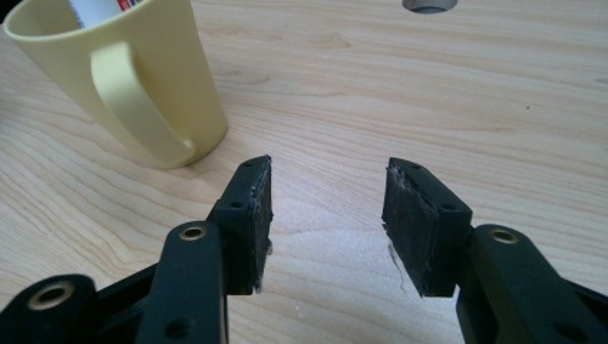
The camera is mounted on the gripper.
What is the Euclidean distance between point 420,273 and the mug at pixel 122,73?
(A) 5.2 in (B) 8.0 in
A
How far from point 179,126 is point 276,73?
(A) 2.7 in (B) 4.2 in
B
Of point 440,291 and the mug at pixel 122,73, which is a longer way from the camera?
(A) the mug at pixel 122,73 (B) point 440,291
A
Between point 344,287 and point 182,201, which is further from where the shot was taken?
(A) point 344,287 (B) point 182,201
B
